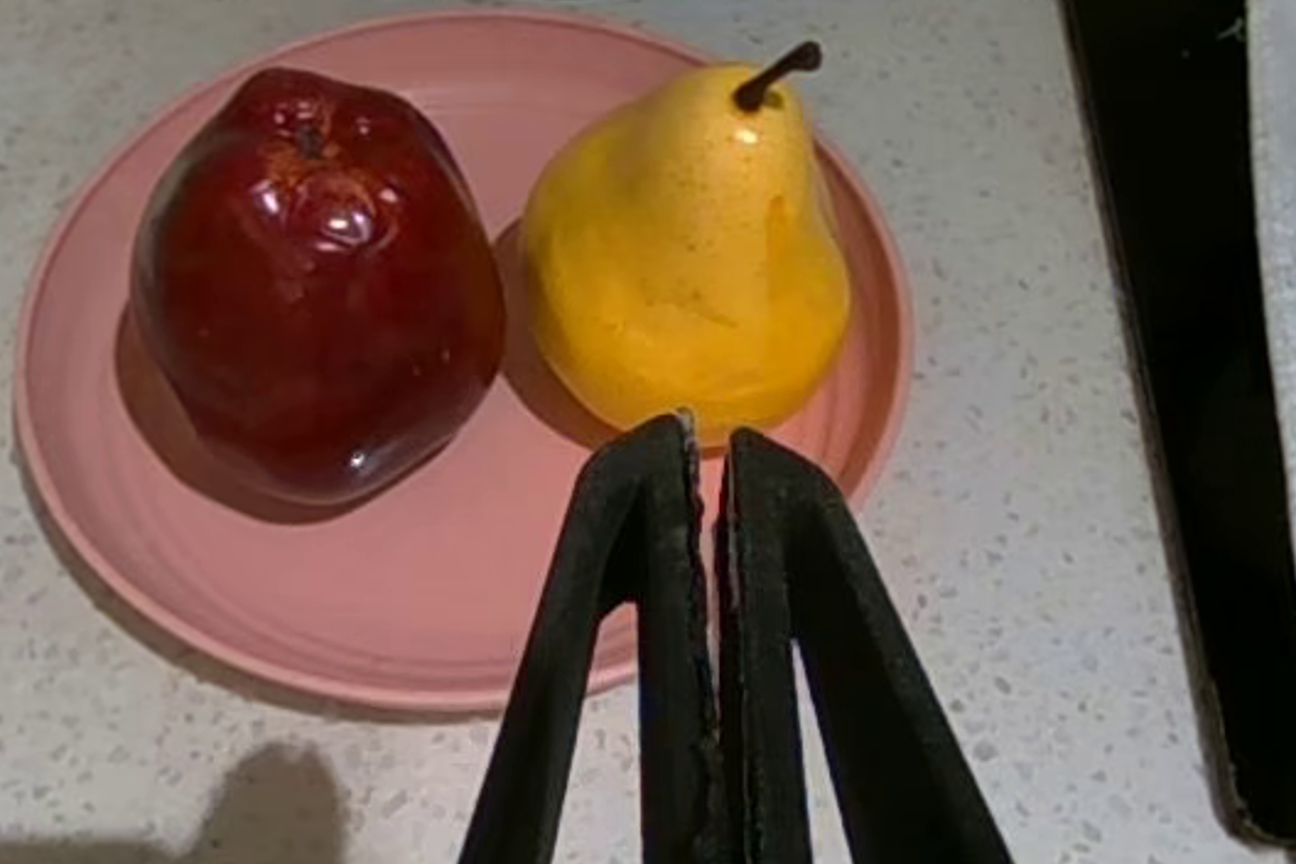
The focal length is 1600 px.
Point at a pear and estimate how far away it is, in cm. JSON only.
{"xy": [676, 229], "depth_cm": 31.6}
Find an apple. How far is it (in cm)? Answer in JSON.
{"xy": [315, 258], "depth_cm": 29.9}
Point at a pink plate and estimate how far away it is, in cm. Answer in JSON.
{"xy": [369, 602], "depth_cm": 35.0}
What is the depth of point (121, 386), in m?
0.374
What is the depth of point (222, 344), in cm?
31.0
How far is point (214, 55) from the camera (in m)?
0.458
